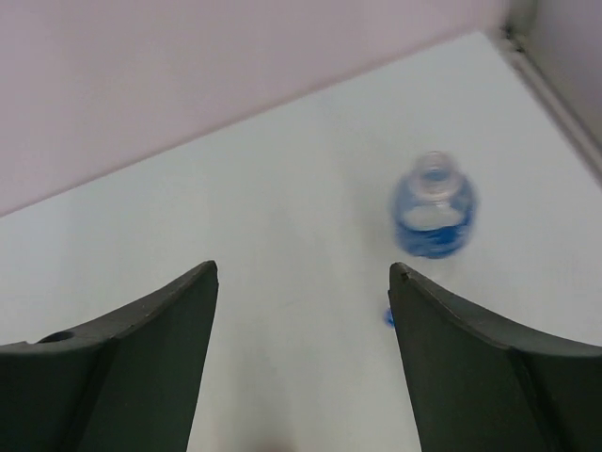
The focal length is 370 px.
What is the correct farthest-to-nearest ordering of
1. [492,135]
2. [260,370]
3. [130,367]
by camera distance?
[492,135] → [260,370] → [130,367]

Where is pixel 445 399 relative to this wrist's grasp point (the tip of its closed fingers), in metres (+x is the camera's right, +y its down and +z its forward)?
(0.036, 0.025, -0.060)

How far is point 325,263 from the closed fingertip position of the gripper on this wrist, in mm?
308

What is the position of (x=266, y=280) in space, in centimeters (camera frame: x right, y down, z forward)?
(-4.9, 6.5, 46.7)

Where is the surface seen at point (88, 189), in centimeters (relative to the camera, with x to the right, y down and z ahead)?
(-36.8, -6.6, 62.1)

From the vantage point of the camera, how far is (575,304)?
14.46 inches

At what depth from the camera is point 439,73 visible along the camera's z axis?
20.82 inches

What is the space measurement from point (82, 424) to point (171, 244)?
0.489 metres

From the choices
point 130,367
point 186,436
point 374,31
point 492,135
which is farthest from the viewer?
point 374,31

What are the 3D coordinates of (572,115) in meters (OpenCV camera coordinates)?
(0.349, -0.148, 0.475)

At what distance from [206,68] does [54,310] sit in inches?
16.32

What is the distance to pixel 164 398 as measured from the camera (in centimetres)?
9.3

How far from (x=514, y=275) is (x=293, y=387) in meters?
0.269

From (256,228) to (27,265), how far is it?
1.297 feet

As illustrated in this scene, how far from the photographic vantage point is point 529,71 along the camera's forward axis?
1.693 ft

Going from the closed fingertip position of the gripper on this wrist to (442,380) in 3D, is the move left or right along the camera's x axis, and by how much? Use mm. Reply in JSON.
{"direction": "right", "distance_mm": 36}

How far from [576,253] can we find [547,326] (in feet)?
0.282

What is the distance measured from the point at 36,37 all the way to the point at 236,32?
227mm

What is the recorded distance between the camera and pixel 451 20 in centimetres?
53.0

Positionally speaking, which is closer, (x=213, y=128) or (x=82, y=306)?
(x=82, y=306)

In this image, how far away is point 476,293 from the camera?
1.297ft

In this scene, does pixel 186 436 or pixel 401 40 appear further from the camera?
pixel 401 40

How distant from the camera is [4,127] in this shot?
501 millimetres

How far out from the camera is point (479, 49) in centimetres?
52.9

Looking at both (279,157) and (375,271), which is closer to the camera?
(375,271)

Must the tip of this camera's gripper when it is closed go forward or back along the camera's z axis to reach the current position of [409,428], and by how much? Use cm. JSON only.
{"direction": "forward", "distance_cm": 21.2}

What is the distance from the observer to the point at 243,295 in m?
0.467
